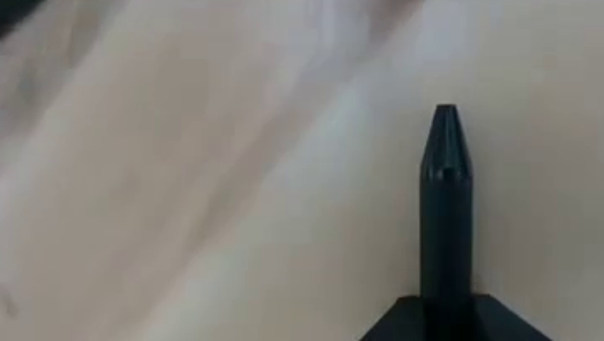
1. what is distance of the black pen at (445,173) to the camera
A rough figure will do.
Roughly 9 cm.
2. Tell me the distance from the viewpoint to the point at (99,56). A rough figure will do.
Roughly 12 cm.
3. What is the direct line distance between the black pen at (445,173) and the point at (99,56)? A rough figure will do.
Roughly 7 cm.
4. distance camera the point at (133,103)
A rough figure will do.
Roughly 12 cm.
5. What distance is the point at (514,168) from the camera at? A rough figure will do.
Roughly 10 cm.
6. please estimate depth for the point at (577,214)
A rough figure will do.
Roughly 10 cm.
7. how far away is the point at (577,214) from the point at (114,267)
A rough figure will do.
Roughly 10 cm.
